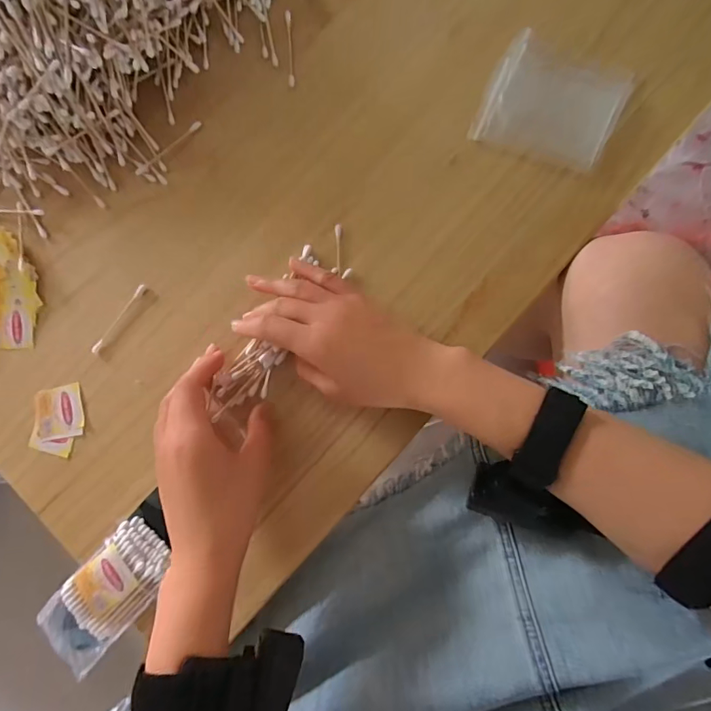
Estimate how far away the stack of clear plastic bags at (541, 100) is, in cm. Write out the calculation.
Endpoints: (490, 79), (610, 136)
Actual size ≈ 10.8 cm
Size in pixels = √((610 - 490)² + (136 - 79)²) = 133 px
Focal length ≈ 450 px
Depth = focal length · actual size / size in pixels = 450 · 10.8 / 133 = 36.5 cm
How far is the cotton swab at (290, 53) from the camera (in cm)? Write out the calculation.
Endpoints: (288, 10), (292, 87)
Actual size ≈ 6.9 cm
Size in pixels = √((292 - 288)² + (87 - 10)²) = 77 px
Depth = focal length · actual size / size in pixels = 450 · 6.9 / 77 = 40.3 cm
